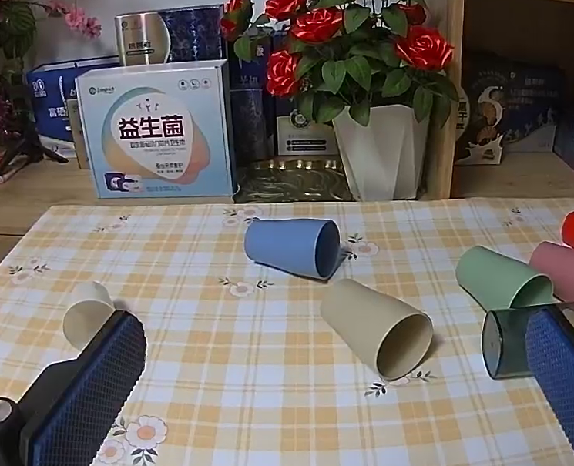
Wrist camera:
The photo places the surface at column 287, row 109 at a depth of 94.4 centimeters.
The photo places the surface at column 344, row 430 at a depth of 38.4 centimeters.
The photo places the surface at column 173, row 333 at a depth of 50.5 centimeters.
The photo places the surface at column 54, row 329 at a depth of 50.3 centimeters.
The photo places the surface at column 55, row 108 at a depth of 97.5 centimeters.
